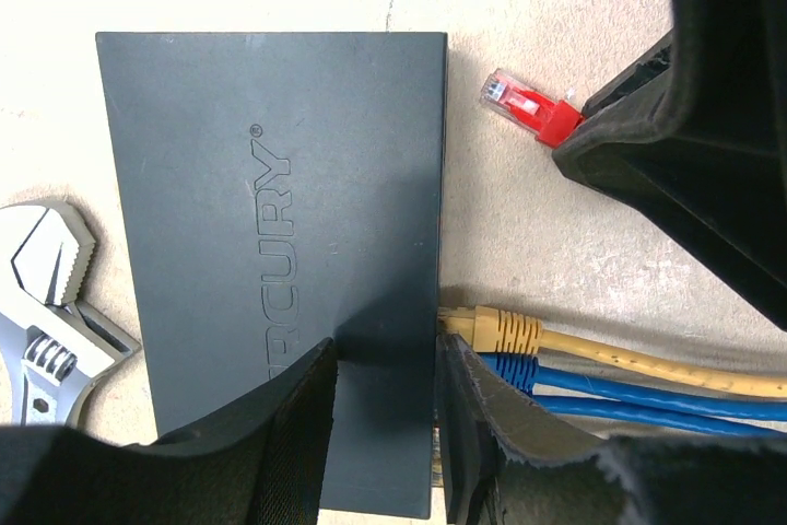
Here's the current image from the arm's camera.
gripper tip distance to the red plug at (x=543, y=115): 8.4cm
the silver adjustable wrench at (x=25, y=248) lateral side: left
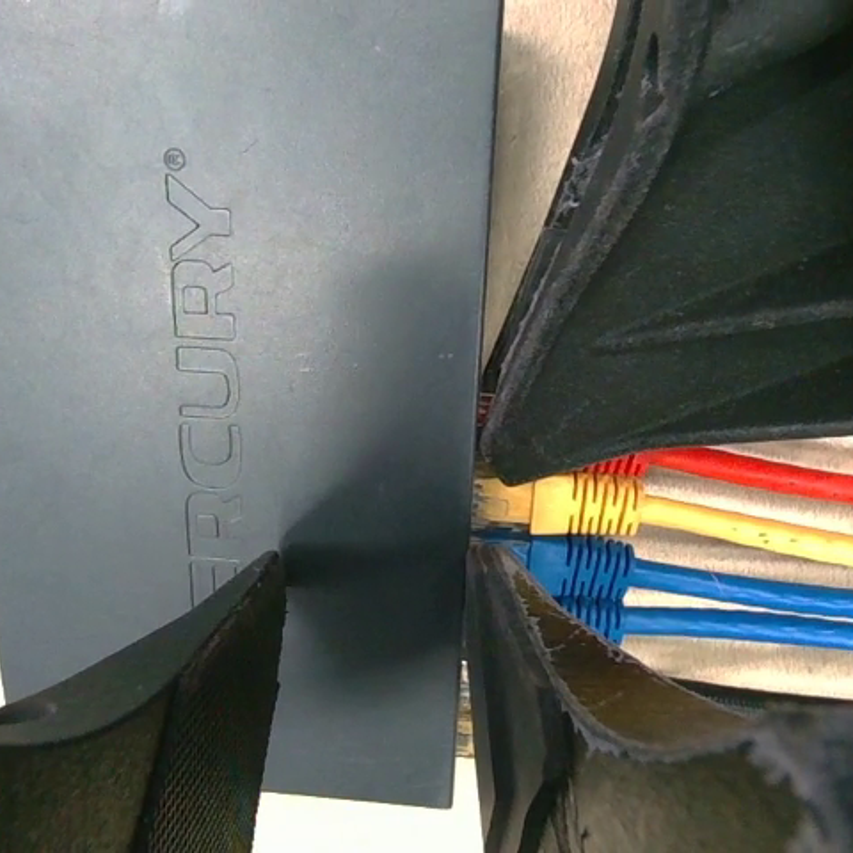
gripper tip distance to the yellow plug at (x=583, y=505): 4.0cm
